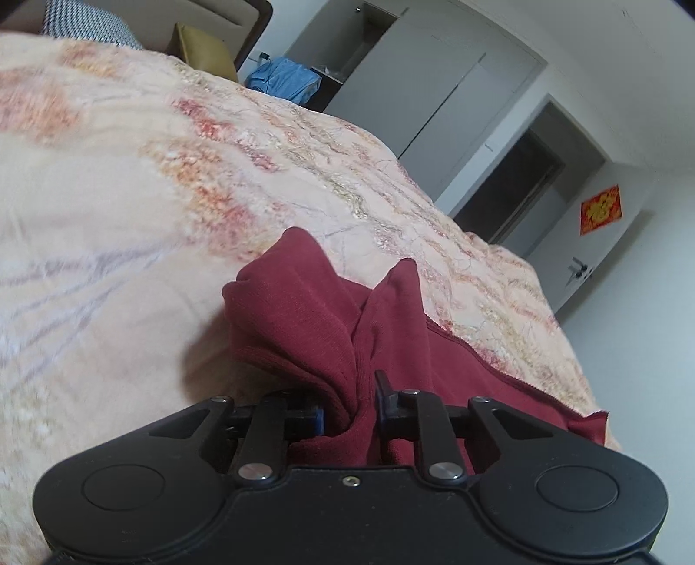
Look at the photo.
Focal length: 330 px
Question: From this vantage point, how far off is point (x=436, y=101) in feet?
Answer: 7.7 feet

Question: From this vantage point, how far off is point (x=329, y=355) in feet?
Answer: 0.4 feet

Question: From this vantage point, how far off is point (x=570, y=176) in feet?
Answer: 10.6 feet

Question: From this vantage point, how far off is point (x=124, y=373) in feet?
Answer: 0.3 feet

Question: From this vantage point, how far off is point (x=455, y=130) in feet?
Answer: 7.9 feet

